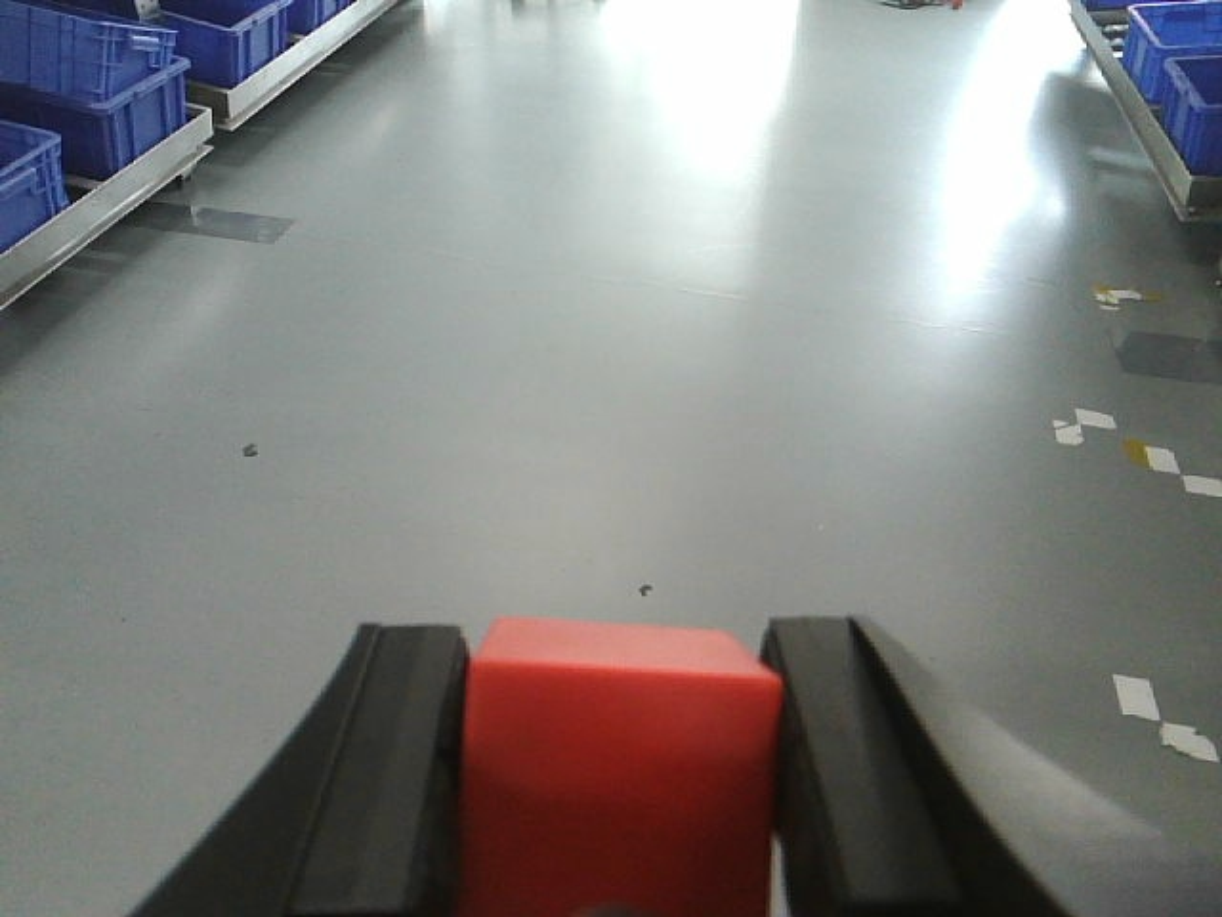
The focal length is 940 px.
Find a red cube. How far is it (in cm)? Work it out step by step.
Position in the image: (621, 740)
Edge pixels: (462, 765), (771, 781)
Span in the image = sqrt((771 - 462)**2 + (781 - 765)**2) = 309 px
Real span ~ 3.4 cm
Distance from the camera = focal length * real span / span in the image = 940 * 3.4 / 309 = 10.3 cm
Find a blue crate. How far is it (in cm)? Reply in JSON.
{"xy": [104, 134], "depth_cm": 196.3}
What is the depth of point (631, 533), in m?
1.557
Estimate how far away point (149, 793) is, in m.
1.189
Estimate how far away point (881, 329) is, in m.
2.064
